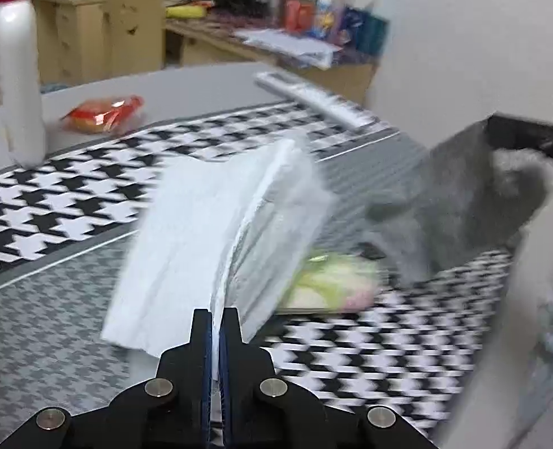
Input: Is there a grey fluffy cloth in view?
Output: yes
